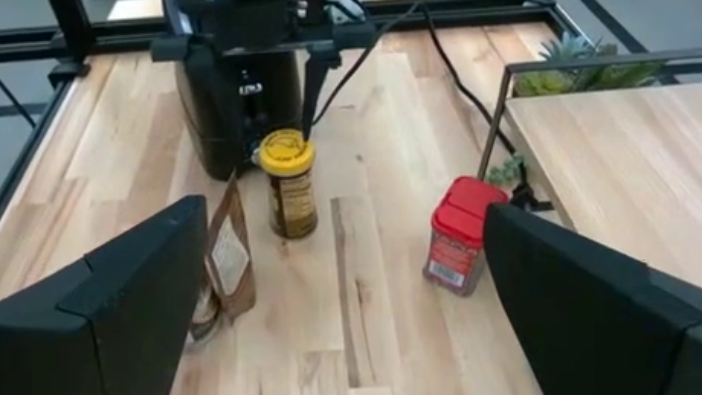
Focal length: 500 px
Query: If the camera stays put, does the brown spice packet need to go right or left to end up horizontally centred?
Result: Right.
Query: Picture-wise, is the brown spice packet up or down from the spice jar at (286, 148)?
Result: Down.
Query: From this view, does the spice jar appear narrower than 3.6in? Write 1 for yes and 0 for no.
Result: 1
